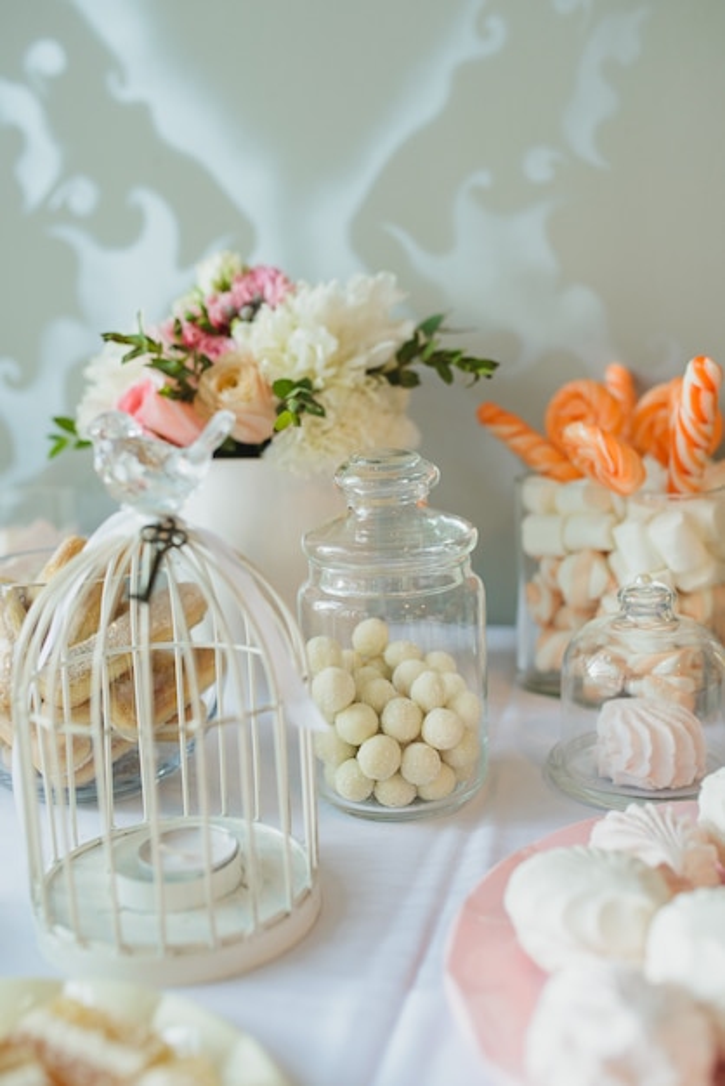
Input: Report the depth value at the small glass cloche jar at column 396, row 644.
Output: ~36.5 inches.
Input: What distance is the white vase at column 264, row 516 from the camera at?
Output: ~40.8 inches.
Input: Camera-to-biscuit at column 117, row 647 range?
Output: ~35.4 inches.
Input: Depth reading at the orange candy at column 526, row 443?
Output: ~42.4 inches.
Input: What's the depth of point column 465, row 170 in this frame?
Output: ~44.4 inches.
